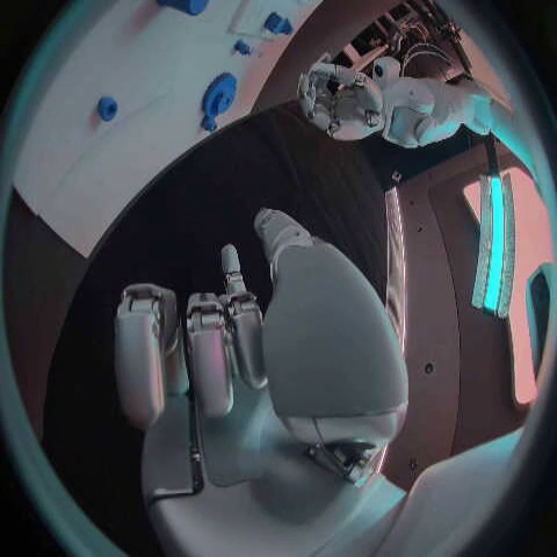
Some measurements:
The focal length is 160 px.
(1) Estimate depth: pixel [181, 182]. [cm]
Solution: About 21.3 cm.
(2) Guess how far pixel [157, 151] is from the lens. [cm]
Solution: About 14.3 cm.
(3) Now find how far pixel [181, 182] is from pixel [234, 120]. [cm]
Solution: About 17.1 cm.
